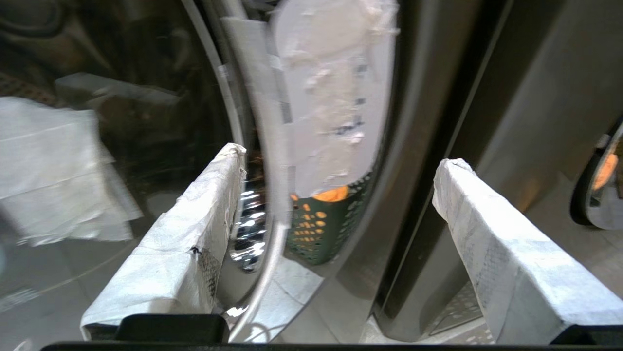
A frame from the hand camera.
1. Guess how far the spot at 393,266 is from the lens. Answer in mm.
Maybe 339 mm.
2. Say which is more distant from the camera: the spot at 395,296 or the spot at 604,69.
The spot at 395,296 is the farther one.
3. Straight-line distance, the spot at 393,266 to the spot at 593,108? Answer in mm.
216 mm or so.
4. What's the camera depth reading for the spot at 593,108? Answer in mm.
Its depth is about 208 mm.
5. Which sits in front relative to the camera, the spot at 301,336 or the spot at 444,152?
The spot at 444,152 is nearer the lens.
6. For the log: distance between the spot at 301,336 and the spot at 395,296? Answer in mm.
Somewhere around 135 mm.
